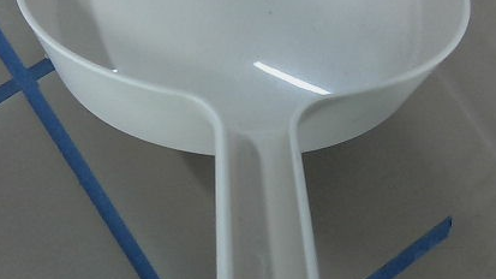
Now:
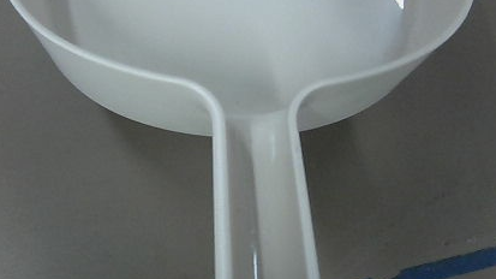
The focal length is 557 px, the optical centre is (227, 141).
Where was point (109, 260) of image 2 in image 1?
[388, 178]
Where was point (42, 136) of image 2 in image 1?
hidden
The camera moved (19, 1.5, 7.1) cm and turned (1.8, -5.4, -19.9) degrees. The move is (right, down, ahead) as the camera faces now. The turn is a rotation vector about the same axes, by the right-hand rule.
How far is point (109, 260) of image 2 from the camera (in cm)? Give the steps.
Same point in image 1: (388, 178)
Lens distortion: small
With the camera's turn undone = (388, 178) rotated by (-1.8, 5.4, 19.9) degrees = (420, 260)
Disparity in x = 420 - 109 = 311 px
Pixels from centre = 420 - 227 = 193 px
Depth = (focal length * move right - pixels from centre * move ahead) / disparity = (557 * 19 - 193 * 7.1) / 311 = (10583 - 1370.3) / 311 = 9212.7 / 311 = 29.6 cm
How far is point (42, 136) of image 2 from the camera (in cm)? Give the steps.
Same point in image 1: hidden, so can't triangulate
Depth ~ 30.5 cm
